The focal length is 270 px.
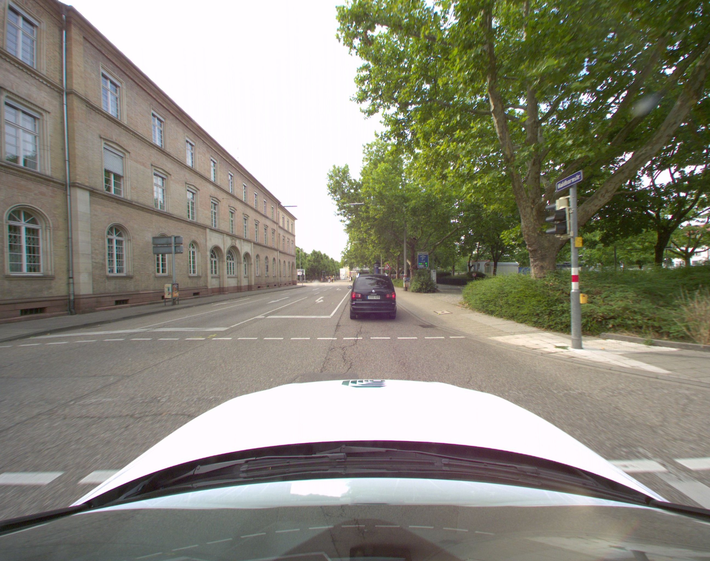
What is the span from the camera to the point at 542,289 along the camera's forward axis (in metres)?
7.43

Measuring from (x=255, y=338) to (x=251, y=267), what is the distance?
26700 millimetres

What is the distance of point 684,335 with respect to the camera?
5249mm

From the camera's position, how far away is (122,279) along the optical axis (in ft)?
47.5

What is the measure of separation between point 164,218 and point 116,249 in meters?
3.97

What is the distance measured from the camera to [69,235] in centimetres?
1207

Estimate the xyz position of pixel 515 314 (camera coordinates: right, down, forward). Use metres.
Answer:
(4.86, 1.10, 8.32)

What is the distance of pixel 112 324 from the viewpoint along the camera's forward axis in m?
10.6

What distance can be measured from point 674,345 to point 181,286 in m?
23.8

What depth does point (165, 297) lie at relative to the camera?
52.0ft

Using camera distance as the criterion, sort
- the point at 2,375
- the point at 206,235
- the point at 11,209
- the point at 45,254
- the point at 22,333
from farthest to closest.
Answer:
the point at 206,235
the point at 45,254
the point at 11,209
the point at 22,333
the point at 2,375

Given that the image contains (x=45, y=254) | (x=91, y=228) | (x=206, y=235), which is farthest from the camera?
(x=206, y=235)

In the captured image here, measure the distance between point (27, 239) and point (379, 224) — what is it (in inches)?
829

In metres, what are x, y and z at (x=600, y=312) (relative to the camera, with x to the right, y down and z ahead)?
(5.69, 0.79, 6.27)

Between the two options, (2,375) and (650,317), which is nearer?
(2,375)

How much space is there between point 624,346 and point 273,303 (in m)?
15.3

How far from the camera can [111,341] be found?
6.93m

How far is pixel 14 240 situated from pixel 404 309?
649 inches

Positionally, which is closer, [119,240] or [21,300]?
[21,300]

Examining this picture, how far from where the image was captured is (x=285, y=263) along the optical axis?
4760 cm

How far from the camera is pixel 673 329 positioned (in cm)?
531

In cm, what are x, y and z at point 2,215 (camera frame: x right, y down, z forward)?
(-1336, -235, 992)

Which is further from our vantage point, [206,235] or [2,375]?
[206,235]
